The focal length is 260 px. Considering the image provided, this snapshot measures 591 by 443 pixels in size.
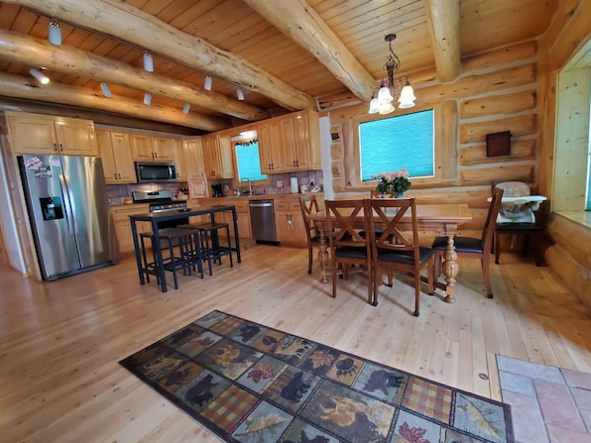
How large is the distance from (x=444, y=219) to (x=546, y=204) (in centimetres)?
190

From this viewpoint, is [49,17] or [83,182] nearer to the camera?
[49,17]

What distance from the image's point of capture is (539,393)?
1.30 metres

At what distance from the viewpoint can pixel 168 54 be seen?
8.36ft

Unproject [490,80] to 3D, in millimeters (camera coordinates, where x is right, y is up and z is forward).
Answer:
(2526, 1821, 3278)

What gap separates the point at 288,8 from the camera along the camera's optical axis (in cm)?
204

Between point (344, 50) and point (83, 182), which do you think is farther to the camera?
point (83, 182)

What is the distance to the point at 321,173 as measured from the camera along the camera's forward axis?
4.83 metres

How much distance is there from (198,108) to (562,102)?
18.0ft

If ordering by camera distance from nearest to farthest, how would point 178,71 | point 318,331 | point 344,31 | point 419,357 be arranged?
point 419,357
point 318,331
point 344,31
point 178,71

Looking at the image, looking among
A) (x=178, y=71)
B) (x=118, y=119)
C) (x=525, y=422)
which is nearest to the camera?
(x=525, y=422)

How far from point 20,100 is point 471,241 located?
6.03 m

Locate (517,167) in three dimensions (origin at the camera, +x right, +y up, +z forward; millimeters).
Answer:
(2892, 697, 3291)

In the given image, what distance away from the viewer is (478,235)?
136 inches

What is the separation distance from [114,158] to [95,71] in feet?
7.25

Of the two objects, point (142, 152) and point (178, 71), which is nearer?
point (178, 71)

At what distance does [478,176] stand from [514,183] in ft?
1.34

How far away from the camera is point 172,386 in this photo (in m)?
1.55

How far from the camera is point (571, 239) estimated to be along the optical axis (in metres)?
2.32

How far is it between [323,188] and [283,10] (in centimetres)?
305

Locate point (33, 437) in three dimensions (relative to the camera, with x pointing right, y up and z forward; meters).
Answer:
(-1.28, -1.06, 1.28)

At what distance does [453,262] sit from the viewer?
2.25 metres

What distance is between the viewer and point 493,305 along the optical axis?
215 centimetres
